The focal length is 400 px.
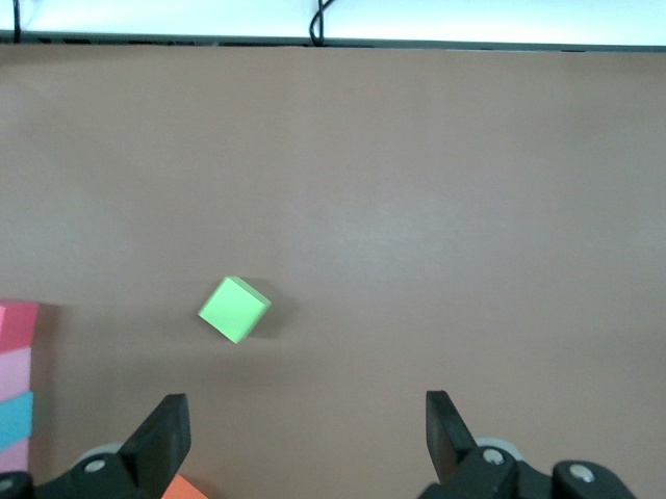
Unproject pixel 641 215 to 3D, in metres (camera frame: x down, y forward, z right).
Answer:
(-0.052, 0.589, 0.452)

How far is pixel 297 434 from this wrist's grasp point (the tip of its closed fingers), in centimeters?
43.7

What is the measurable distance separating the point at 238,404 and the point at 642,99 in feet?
2.418

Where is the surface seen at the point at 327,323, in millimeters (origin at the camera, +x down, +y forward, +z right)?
(101, 562, -12)

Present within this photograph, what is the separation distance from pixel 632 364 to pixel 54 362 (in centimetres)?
81.4

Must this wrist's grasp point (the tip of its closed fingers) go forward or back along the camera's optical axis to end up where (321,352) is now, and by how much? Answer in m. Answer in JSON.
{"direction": "forward", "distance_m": 0.396}

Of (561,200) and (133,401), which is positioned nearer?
(133,401)

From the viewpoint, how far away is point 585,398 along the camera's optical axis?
57.5cm

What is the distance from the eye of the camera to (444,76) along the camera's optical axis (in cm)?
58.2

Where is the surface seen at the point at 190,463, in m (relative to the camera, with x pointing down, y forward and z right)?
(0.290, 0.546, -0.198)

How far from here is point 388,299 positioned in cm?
56.7

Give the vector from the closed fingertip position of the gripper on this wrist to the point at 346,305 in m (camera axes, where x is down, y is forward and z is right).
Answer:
(0.016, 0.400, 0.025)

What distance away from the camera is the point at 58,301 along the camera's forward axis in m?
0.546

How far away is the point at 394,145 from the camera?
22.66 inches

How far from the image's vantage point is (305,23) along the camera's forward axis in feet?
1.884

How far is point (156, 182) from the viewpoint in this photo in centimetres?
55.9

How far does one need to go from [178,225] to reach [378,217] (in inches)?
10.98

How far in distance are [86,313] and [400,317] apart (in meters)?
0.432

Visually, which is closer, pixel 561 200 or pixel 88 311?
pixel 88 311

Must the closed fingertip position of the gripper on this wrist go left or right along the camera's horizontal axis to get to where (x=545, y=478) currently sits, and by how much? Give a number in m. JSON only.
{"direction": "right", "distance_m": 0.065}

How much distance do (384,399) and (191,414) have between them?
0.872 ft

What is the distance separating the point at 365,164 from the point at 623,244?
397 mm

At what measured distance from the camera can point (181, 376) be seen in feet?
1.805

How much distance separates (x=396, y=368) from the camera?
56.4 centimetres
